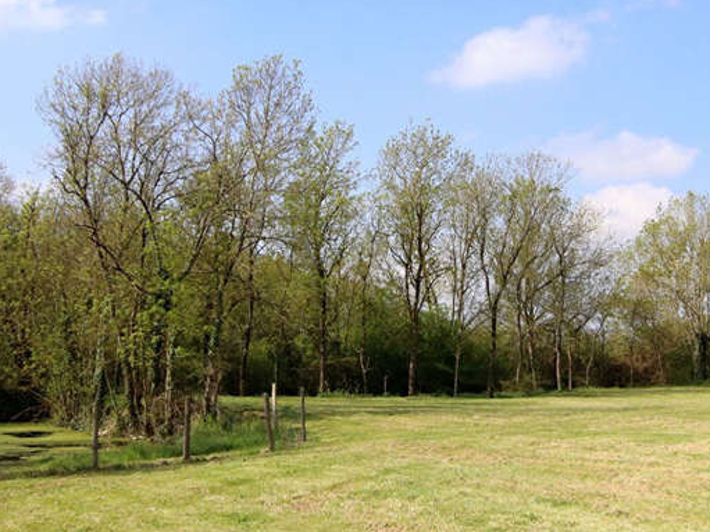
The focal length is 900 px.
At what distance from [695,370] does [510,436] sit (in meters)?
32.1

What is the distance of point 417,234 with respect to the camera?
41775mm

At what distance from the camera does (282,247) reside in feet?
122

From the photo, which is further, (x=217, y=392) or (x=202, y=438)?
(x=217, y=392)

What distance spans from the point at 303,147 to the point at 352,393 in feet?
54.8

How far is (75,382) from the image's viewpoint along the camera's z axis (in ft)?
69.5

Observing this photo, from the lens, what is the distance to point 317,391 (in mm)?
41396

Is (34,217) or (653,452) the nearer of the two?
(653,452)

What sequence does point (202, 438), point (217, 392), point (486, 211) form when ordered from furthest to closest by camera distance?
1. point (486, 211)
2. point (217, 392)
3. point (202, 438)

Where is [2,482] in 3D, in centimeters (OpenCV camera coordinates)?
(-496, 304, 1356)

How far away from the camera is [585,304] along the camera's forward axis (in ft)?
155

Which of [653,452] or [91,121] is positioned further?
[91,121]

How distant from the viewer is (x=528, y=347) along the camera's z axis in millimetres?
45240

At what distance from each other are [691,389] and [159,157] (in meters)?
27.8

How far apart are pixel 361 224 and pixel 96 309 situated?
904 inches

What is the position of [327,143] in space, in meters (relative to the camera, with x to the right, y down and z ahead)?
(-1.03, -4.81, 35.24)

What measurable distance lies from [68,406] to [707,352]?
35.7 metres

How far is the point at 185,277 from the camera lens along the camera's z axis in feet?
66.6

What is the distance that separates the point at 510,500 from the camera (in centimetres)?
1014

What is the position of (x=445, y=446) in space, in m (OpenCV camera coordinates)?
(1.70, 3.29, 16.80)

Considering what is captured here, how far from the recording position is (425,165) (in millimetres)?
41357

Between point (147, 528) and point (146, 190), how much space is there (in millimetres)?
14501

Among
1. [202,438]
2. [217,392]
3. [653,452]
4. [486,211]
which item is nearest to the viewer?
[653,452]
